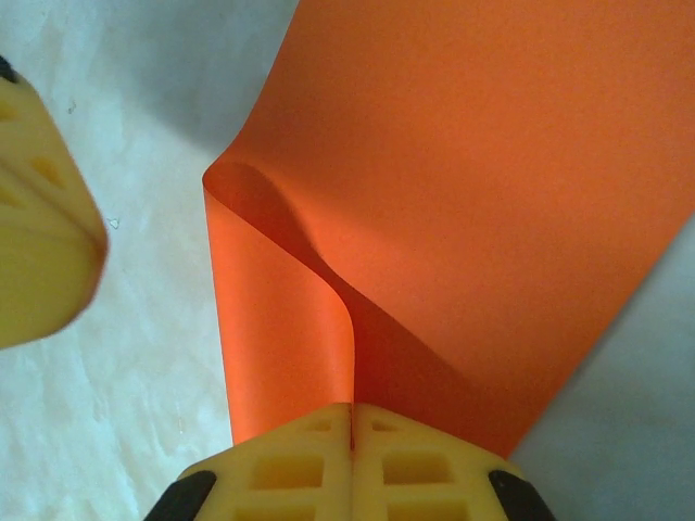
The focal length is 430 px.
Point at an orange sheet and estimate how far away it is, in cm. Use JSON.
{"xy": [454, 181], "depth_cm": 8.6}
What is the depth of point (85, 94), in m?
0.161
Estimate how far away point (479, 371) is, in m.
0.082
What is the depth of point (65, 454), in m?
0.155
